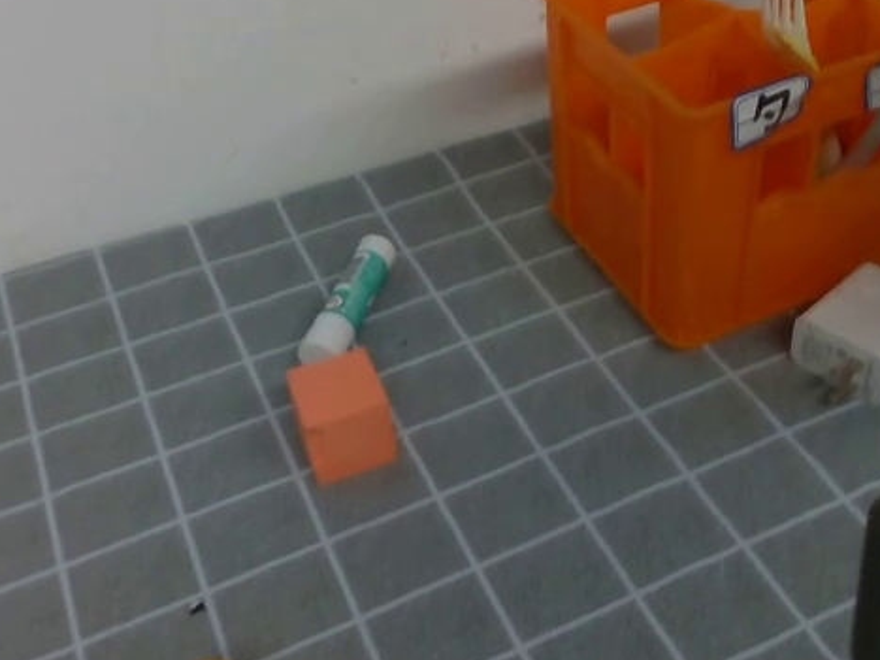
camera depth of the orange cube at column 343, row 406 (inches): 18.6
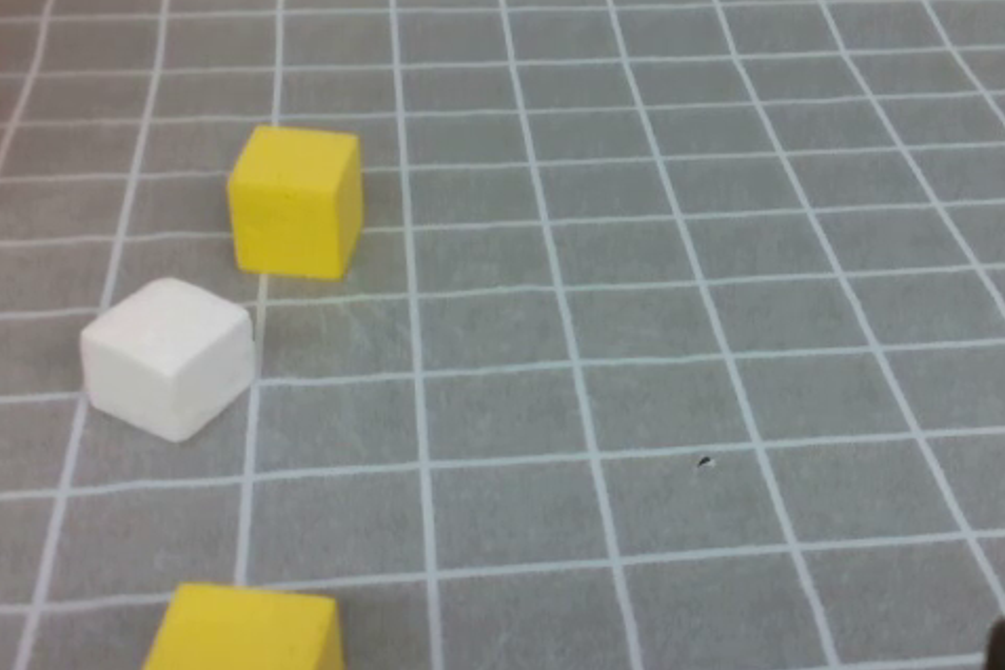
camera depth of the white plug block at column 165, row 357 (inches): 14.1
